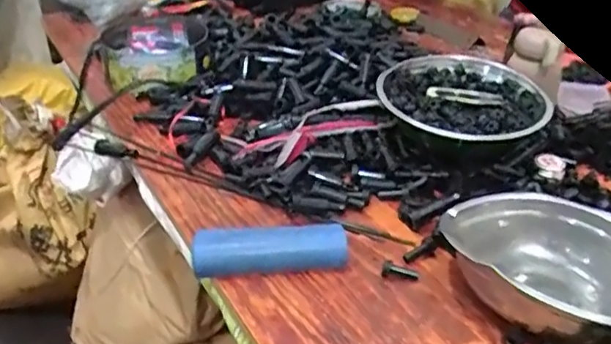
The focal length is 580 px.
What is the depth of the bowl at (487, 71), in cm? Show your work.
Edges: (375, 84), (549, 122)
True size ≈ 24.4 cm
Size in pixels = √((549 - 375)² + (122 - 84)²) = 178 px
Distance from the camera = focal length × true size / size in pixels = 580 × 24.4 / 178 = 79.5 cm
